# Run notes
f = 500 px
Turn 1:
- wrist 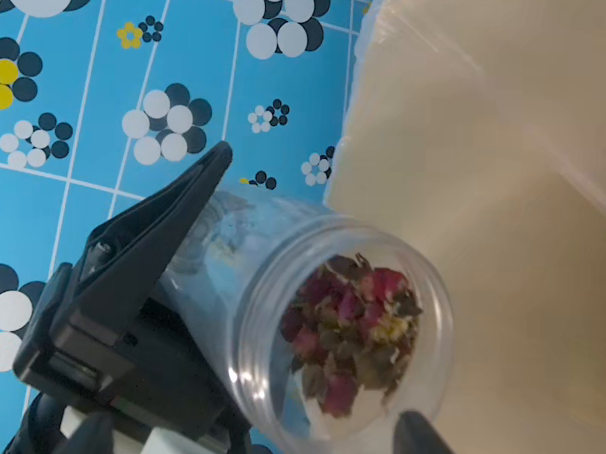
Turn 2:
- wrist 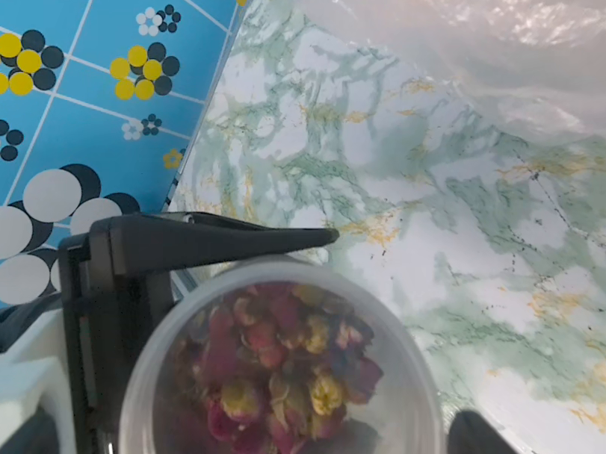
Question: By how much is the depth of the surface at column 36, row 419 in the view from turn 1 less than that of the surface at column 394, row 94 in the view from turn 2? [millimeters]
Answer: 231 mm

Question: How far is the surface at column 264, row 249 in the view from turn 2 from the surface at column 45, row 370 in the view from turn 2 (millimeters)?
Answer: 82 mm

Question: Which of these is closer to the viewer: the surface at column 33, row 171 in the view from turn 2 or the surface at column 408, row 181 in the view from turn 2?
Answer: The surface at column 408, row 181 in the view from turn 2

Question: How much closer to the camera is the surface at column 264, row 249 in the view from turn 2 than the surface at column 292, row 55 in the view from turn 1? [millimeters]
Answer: 514 mm

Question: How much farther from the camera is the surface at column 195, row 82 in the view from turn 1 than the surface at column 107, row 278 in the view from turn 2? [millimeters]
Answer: 466 mm

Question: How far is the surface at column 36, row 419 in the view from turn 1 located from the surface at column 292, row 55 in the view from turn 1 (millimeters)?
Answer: 587 mm

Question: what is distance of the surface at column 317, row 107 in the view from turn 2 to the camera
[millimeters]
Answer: 493 mm

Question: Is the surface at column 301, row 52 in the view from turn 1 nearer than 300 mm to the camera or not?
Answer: Nope

